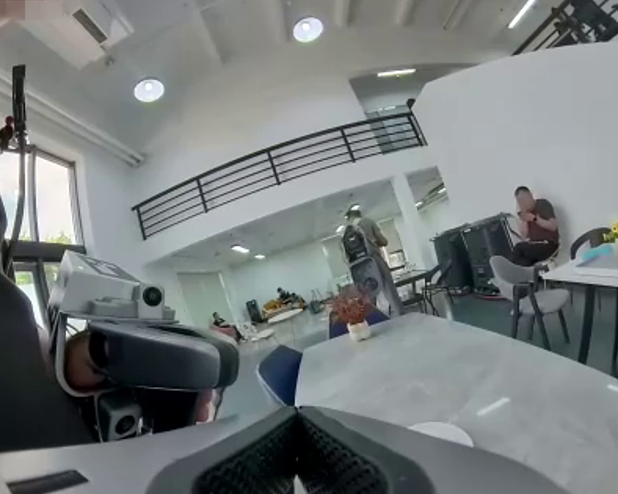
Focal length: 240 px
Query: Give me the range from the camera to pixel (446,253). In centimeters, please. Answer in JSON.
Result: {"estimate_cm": 351}
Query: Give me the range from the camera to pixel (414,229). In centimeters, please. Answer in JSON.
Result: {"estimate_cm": 424}
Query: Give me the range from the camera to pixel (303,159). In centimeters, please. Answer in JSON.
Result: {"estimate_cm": 444}
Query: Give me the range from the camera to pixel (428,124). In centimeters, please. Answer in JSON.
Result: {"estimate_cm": 408}
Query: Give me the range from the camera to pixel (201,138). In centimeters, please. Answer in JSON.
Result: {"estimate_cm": 445}
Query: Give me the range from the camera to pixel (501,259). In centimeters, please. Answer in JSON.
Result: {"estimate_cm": 156}
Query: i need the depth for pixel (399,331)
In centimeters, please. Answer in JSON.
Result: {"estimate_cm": 95}
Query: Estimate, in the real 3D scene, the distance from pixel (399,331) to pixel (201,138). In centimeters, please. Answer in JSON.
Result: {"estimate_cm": 502}
